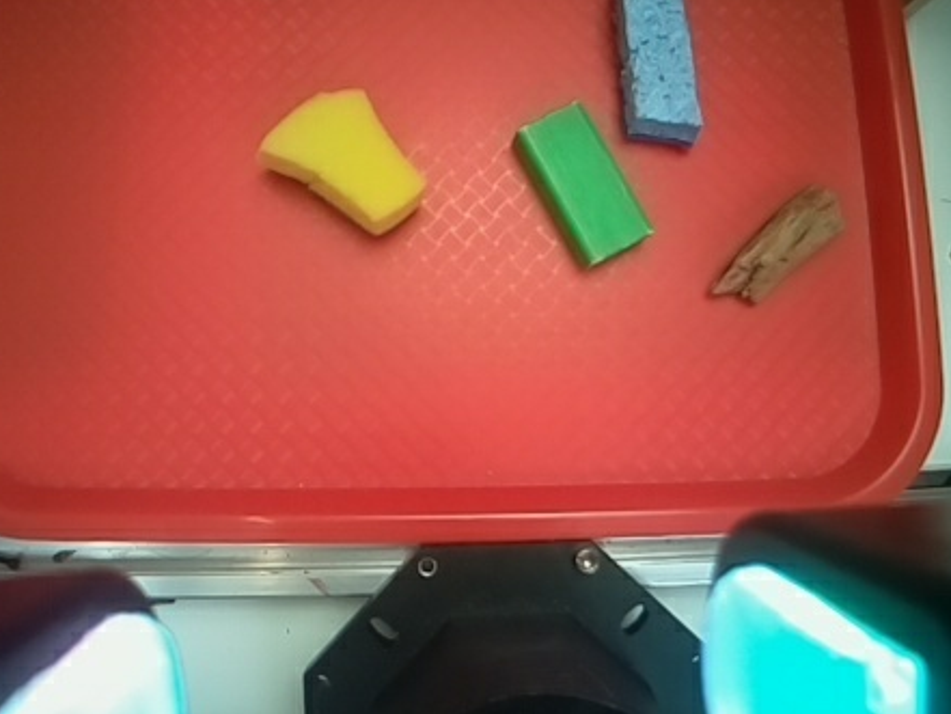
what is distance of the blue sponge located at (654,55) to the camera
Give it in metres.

Approx. 0.286 m

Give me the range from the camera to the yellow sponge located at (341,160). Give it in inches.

Approx. 10.6 in

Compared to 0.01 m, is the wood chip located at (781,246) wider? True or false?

True

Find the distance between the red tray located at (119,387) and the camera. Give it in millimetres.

Approx. 281 mm

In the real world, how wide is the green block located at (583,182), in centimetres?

Approx. 3.3 cm

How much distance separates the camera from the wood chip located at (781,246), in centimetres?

Approx. 28.2 cm

